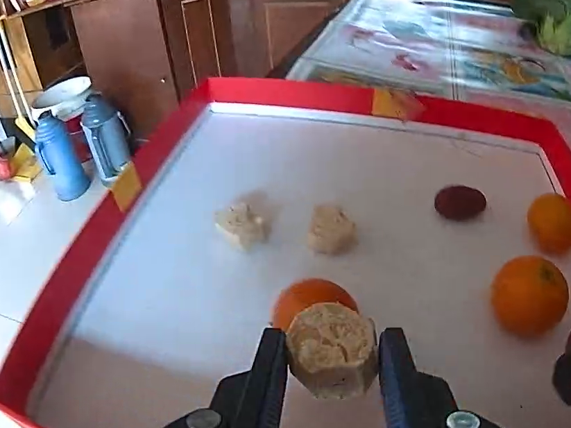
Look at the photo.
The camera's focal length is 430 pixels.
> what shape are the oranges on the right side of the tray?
round, like balls
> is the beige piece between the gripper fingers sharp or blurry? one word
sharp
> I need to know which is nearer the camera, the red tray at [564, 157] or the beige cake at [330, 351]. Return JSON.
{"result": "beige cake"}
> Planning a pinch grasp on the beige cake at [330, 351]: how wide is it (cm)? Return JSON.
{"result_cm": 2.4}
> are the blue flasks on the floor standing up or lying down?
they're standing upright.
